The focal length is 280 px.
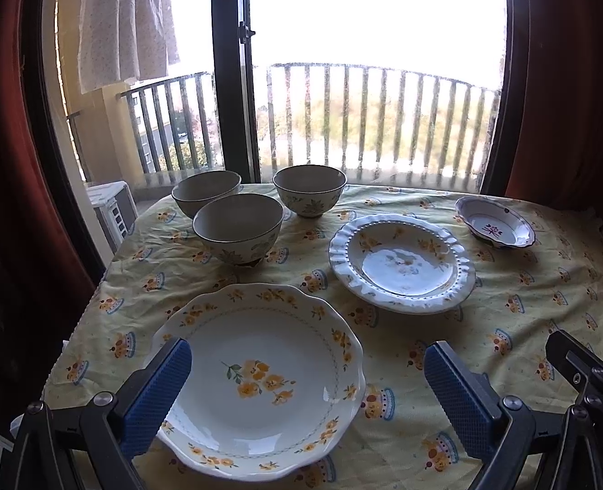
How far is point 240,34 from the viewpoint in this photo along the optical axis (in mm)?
533

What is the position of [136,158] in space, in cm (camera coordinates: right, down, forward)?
(-157.0, -83.6, 225.4)

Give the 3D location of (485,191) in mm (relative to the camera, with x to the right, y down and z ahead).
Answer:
(588, -179, 754)

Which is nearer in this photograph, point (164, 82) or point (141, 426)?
point (141, 426)

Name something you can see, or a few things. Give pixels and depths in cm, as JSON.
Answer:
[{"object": "white ridged plate", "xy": [402, 264], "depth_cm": 38.5}, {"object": "flowered scalloped plate", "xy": [258, 379], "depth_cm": 25.3}, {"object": "small blue-rimmed dish", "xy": [496, 228], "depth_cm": 46.4}]

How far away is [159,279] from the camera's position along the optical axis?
0.378 metres

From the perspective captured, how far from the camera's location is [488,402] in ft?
0.202

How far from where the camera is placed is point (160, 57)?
999mm

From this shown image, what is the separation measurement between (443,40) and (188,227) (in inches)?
31.70

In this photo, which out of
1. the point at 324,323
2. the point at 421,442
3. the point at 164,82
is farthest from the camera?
the point at 164,82

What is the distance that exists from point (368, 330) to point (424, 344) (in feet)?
0.225

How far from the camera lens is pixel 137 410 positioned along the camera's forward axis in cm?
6.4

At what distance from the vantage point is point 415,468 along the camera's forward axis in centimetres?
17.4

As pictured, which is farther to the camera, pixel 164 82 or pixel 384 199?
pixel 164 82

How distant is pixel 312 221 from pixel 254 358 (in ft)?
0.912

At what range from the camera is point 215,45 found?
1.760ft

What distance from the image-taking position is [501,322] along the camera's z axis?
29.5 cm

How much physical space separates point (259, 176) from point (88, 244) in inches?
34.07
